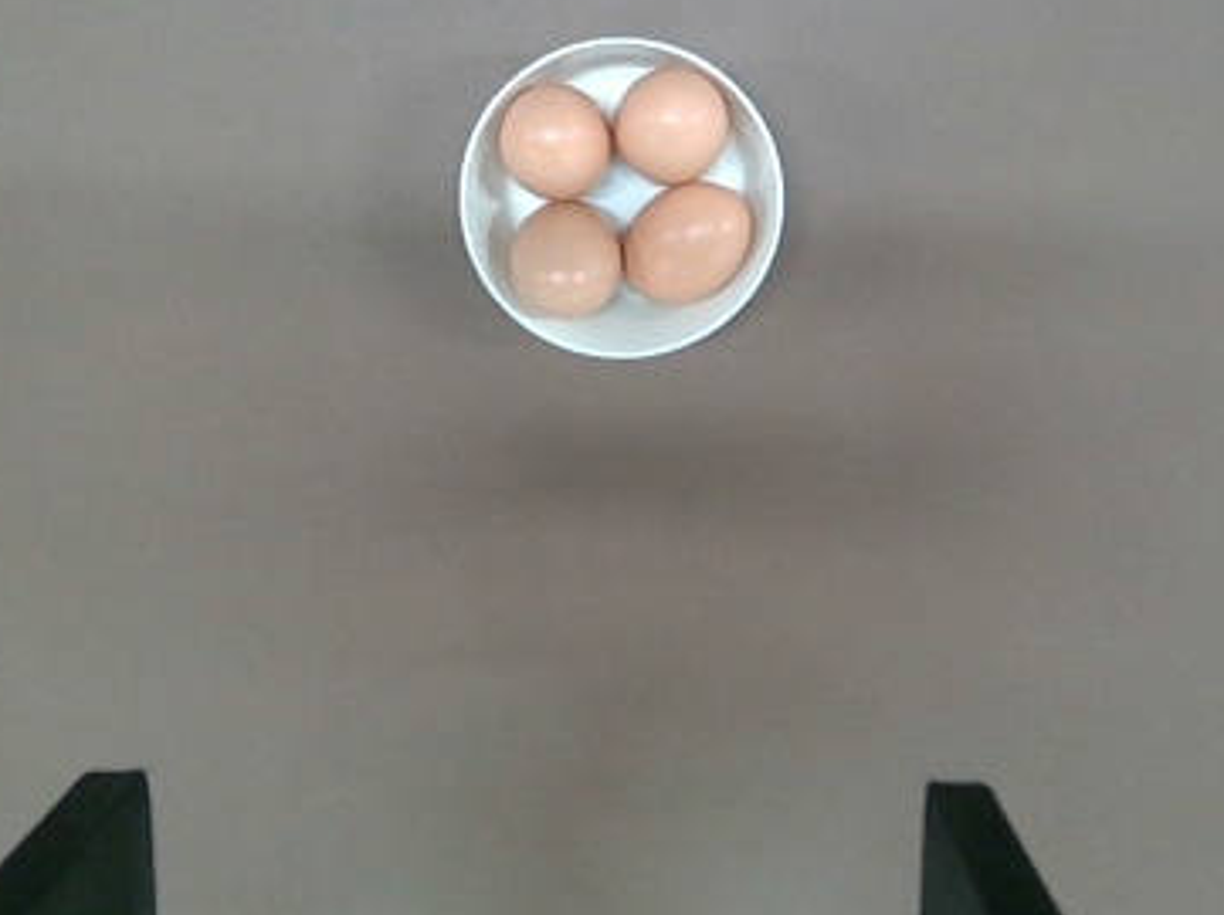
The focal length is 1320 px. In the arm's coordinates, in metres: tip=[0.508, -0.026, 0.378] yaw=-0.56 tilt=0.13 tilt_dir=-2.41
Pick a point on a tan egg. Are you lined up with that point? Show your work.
Tan egg: pixel (564, 266)
Going straight down, the gripper lands at: (629, 271)
Offset right in the image: about -0.023 m
Offset up in the image: about 0.005 m
Image right, in the arm's axes = (cos(yaw), sin(yaw)) = (cos(-0.56), sin(-0.56)) = (0.847, -0.531)
Image up, in the arm's axes = (-sin(yaw), cos(yaw)) = (0.531, 0.847)
Move = offset right * image right + offset up * image up = -0.023 * (0.847, -0.531) + 0.005 * (0.531, 0.847) = (-0.017, 0.016) m
Target = tip + move = (0.508, -0.026) + (-0.017, 0.016) = (0.491, -0.010) m
Length of the move = sqrt((-0.017)^2 + 0.016^2) = 0.023 m
Lined up (within 0.02 m)? 0.023 >= 0.02, so no
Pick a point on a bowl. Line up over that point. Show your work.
Bowl: pixel (639, 327)
Going straight down, the gripper lands at: (629, 271)
Offset right in the image: about 0.003 m
Offset up in the image: about -0.022 m
Image right, in the arm's axes = (cos(yaw), sin(yaw)) = (cos(-0.56), sin(-0.56)) = (0.847, -0.531)
Image up, in the arm's axes = (-sin(yaw), cos(yaw)) = (0.531, 0.847)
Move = offset right * image right + offset up * image up = 0.003 * (0.847, -0.531) + (-0.022) * (0.531, 0.847) = (-0.009, -0.020) m
Target = tip + move = (0.508, -0.026) + (-0.009, -0.020) = (0.499, -0.046) m
Length of the move = sqrt((-0.009)^2 + (-0.020)^2) = 0.022 m
Already lined up (within 0.02 m)? 0.022 >= 0.02, so no
